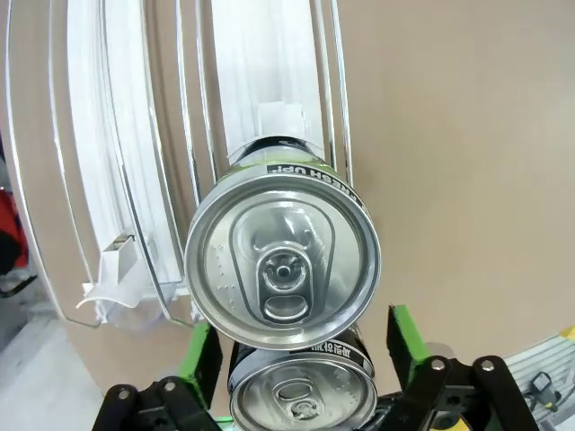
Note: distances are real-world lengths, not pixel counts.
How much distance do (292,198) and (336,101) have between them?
15.3 cm

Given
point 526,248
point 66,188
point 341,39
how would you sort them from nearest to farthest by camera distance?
point 341,39, point 66,188, point 526,248

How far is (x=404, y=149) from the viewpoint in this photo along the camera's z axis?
22.4cm

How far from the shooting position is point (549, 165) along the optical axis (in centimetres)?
23.3

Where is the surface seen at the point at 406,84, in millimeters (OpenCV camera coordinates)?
(81, -106, 207)

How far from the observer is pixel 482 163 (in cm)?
23.0

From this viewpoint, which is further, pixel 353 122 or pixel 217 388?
pixel 217 388

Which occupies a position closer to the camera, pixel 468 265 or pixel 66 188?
pixel 66 188

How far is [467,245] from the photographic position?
10.01 inches

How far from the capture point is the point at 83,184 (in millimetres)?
215

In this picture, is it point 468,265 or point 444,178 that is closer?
point 444,178

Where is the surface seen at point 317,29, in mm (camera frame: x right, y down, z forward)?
(16, -137, 190)

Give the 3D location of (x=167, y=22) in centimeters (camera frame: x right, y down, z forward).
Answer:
(-8.7, -14.5, 18.1)

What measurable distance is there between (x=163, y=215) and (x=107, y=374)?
20.2 centimetres

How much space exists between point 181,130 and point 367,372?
7.41 inches

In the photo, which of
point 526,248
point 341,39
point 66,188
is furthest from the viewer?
point 526,248

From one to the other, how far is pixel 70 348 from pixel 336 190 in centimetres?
170.4

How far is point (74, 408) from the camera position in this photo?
114.0 cm

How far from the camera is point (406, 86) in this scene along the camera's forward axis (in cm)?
20.8

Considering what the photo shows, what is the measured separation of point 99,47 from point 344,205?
221 mm

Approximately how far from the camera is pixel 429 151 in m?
0.225

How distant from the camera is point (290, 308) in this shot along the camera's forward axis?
92 millimetres

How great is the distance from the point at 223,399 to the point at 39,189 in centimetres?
26.5
